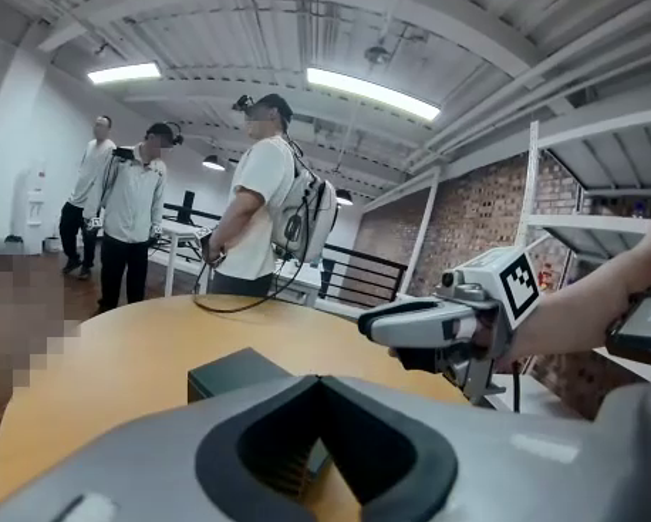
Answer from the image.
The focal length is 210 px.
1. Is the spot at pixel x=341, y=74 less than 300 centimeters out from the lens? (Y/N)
Y
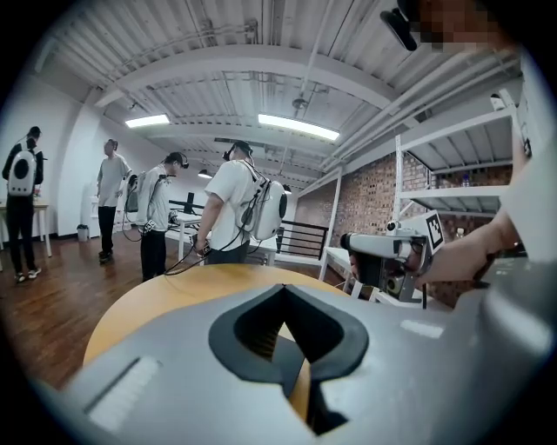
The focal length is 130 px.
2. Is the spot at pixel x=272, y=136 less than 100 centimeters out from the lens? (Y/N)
N
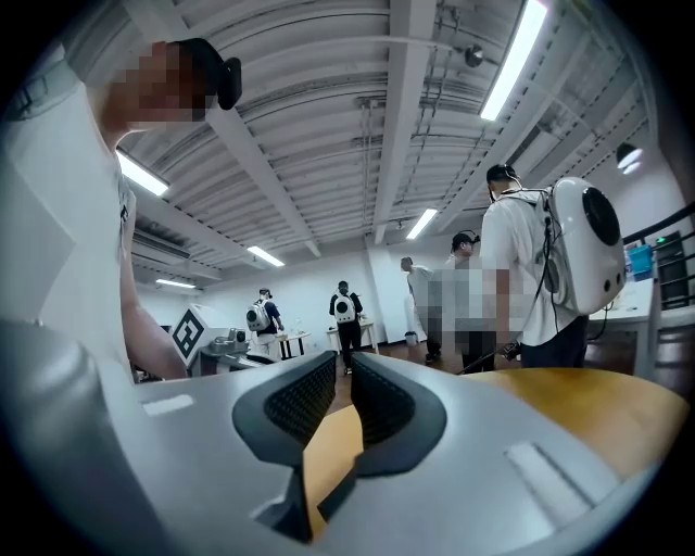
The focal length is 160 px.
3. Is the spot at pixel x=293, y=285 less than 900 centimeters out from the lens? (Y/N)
Y
